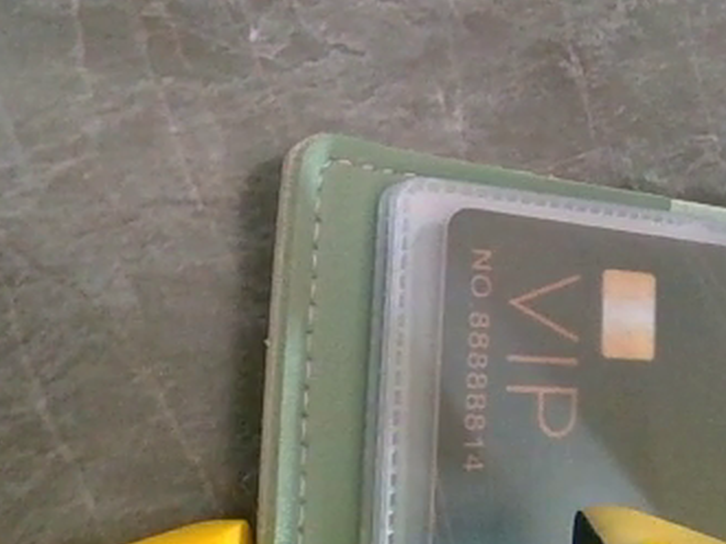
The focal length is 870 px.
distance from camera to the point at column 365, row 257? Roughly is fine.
0.10 m

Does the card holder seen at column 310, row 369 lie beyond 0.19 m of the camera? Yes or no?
no

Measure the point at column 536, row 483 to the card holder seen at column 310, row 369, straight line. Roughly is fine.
0.03 m

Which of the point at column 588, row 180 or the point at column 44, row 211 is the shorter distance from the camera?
the point at column 44, row 211

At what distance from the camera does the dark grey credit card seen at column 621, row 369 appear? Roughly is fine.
0.11 m

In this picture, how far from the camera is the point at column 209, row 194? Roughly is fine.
0.10 m

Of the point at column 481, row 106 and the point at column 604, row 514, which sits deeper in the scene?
the point at column 481, row 106

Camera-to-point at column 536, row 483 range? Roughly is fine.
0.10 m

